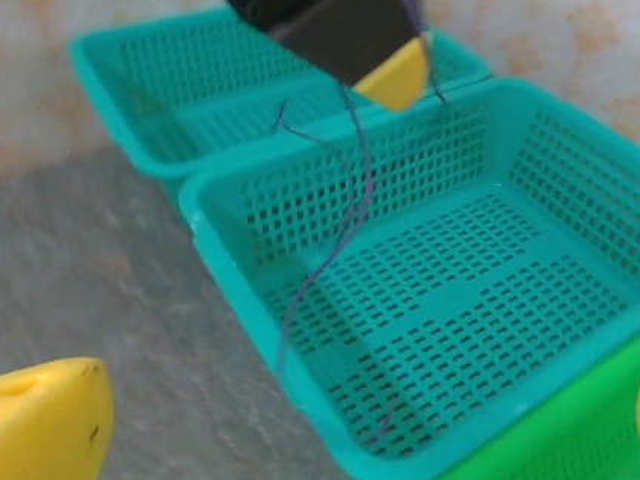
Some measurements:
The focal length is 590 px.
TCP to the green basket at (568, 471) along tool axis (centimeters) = 15.5
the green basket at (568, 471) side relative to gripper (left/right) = right
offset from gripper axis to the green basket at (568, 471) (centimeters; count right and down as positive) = (11.0, 23.0)
